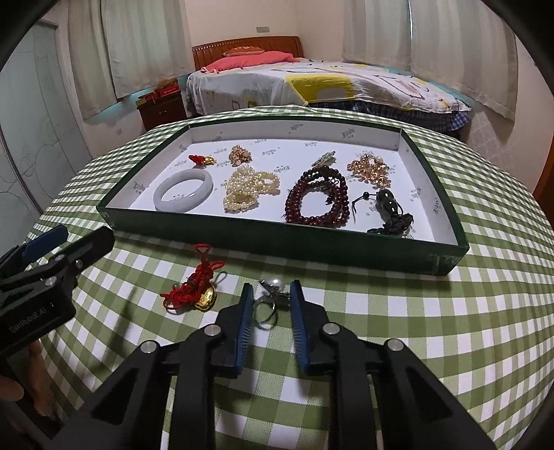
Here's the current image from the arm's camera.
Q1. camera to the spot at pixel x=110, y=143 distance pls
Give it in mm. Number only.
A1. 1768

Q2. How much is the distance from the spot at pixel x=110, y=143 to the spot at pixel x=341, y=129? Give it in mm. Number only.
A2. 2645

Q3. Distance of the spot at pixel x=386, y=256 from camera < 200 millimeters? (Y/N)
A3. Y

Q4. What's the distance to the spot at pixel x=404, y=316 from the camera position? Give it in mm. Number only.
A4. 107

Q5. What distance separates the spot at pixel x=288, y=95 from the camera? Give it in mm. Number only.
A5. 449

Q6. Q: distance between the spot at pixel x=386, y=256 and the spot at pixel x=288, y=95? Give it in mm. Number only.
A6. 498

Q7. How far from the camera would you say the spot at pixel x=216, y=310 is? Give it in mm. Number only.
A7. 126

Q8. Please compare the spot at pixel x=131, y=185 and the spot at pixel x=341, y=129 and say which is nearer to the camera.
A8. spot at pixel x=131, y=185

